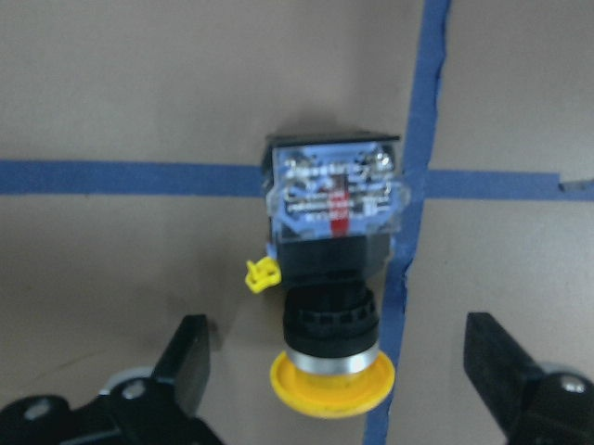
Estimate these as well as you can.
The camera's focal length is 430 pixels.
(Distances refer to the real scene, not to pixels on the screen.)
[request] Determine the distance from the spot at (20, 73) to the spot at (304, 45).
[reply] 7.7 cm
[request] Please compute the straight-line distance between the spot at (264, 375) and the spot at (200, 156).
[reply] 8.2 cm
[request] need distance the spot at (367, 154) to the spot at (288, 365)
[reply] 7.2 cm
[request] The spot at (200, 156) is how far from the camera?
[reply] 13.0 cm
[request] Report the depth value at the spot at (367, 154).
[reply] 11.1 cm
